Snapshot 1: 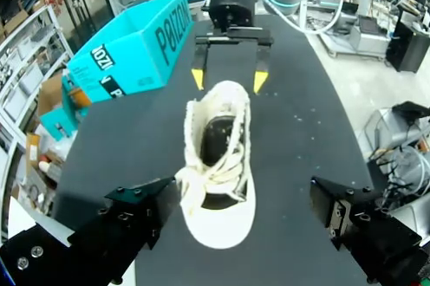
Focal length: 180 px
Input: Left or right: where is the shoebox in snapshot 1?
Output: Left.
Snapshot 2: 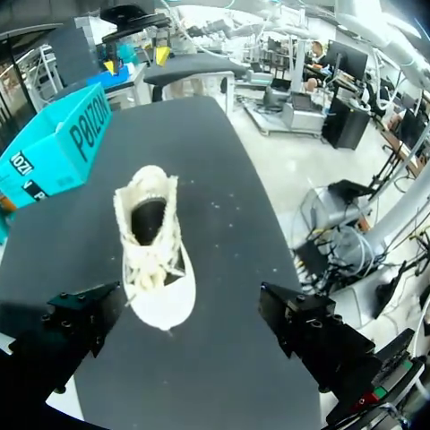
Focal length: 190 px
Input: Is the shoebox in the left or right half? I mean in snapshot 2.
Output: Left.
